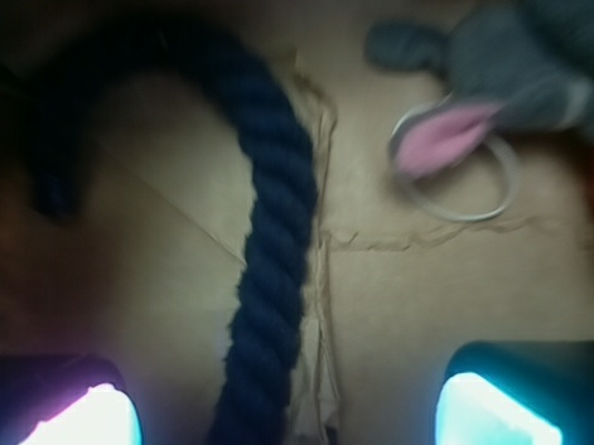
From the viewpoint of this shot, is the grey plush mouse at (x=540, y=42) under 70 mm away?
nope
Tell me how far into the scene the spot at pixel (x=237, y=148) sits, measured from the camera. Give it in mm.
The camera is 129 mm from the spot at pixel (x=237, y=148).
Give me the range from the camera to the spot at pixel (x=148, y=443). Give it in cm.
Close to 12 cm.
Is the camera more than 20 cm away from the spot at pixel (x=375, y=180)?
nope
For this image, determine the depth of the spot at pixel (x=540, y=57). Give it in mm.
Maybe 99 mm.
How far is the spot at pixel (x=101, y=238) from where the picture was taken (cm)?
The camera is 13 cm from the spot at pixel (x=101, y=238).
